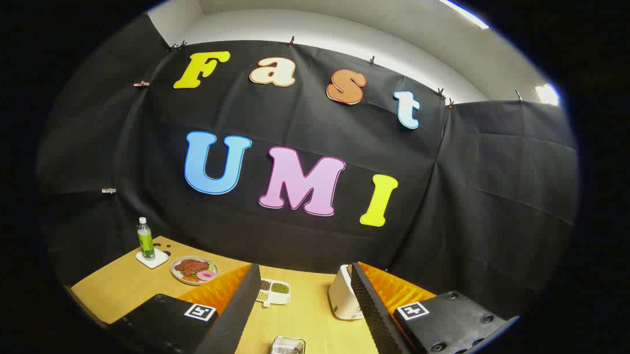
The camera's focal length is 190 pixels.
Tell me if the white boxy appliance at pixel column 344, row 301 is nearer to the camera than 1 metre. Return a boolean. -> true
the camera and the round plate at pixel column 193, row 269 more than 0.9 metres apart? Return a boolean. -> false
Say whether the surface at column 366, row 236 is located less than 0.72 metres from the camera that shot this. Return a boolean. -> false
Depth check: is the surface at column 455, row 260 in front of the surface at column 401, row 89 from the camera's point of view? Return a boolean. -> true
For this image, determine the depth of the surface at column 447, row 210. (Unit: m) -> 0.849 metres
What depth does the camera see the surface at column 381, row 191 at? (Unit: m) -> 0.904 metres
If you measured straight from the white boxy appliance at pixel column 344, row 301 to the round plate at pixel column 193, row 269 with a ruler, what would you get? (Unit: m) -> 0.590 metres
